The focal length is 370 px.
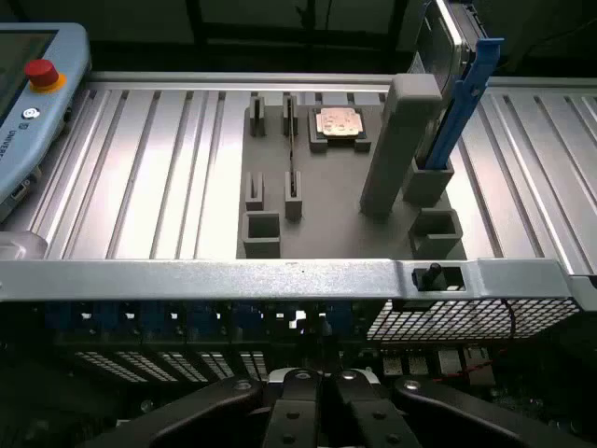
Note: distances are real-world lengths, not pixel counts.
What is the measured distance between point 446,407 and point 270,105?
0.408 metres

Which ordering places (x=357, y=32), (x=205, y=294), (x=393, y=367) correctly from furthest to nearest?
1. (x=357, y=32)
2. (x=393, y=367)
3. (x=205, y=294)

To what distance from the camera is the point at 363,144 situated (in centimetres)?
39.6

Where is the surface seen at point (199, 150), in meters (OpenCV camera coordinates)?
(-0.109, -0.086, 0.407)

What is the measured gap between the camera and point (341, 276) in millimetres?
140

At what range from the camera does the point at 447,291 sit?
14.0cm

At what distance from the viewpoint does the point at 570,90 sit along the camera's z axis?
47.7 centimetres

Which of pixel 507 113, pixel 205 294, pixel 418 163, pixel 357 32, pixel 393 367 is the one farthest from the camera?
pixel 357 32

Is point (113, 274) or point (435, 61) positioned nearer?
point (113, 274)

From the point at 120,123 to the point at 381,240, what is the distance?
0.326m

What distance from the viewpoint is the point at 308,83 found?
1.555 feet

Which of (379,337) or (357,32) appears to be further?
(357,32)

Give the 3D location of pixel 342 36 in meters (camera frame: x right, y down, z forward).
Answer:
(0.166, -0.703, 1.339)

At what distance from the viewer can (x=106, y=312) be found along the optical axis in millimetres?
161

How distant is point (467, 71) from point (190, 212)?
265 millimetres

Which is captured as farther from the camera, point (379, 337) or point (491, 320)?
point (379, 337)

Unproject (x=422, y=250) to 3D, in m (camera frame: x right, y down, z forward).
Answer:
(0.108, 0.019, 0.318)

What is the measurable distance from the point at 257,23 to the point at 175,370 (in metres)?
1.456

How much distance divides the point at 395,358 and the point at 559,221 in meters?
0.242

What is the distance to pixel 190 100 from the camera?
18.07 inches

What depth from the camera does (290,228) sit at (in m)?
0.349

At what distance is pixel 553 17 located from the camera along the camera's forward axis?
128.8 centimetres

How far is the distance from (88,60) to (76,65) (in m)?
0.025
